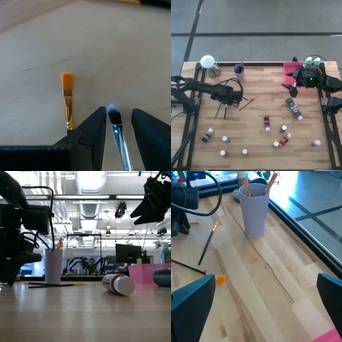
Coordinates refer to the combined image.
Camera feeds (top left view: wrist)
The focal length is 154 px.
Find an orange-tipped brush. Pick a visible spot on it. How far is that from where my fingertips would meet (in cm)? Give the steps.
Where the fingertips would meet: pixel (120, 113), depth ≈ 11.0 cm
Orange-tipped brush: pixel (67, 97), depth ≈ 11.2 cm
Ahead = object depth − fingertip depth = 11.2 − 11.0 = 0.2 cm
Right of the fingertips ≈ -3.8 cm
Down from the fingertips ≈ -1.2 cm
Straight-line distance = √(ahead² + right² + down²) = √(0.2² + (-3.8)² + (-1.2)²) = 4.0 cm
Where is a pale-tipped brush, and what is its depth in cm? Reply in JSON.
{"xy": [116, 126], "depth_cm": 11.0}
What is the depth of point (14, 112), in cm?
12.3
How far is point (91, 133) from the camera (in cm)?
6.8
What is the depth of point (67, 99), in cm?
11.3
